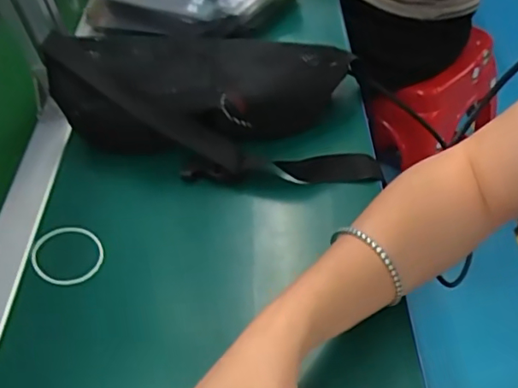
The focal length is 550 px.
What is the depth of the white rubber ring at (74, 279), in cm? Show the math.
Opposite edges: (29, 256), (104, 256)
True size ~ 6.1 cm
Size in pixels = 104 - 29 = 75 px
Depth = focal length * true size / size in pixels = 550 * 6.1 / 75 = 44.7 cm
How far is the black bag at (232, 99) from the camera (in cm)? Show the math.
Opposite edges: (40, 49), (350, 67)
True size ~ 28.7 cm
Size in pixels = sqrt((350 - 40)**2 + (67 - 49)**2) = 311 px
Depth = focal length * true size / size in pixels = 550 * 28.7 / 311 = 50.8 cm
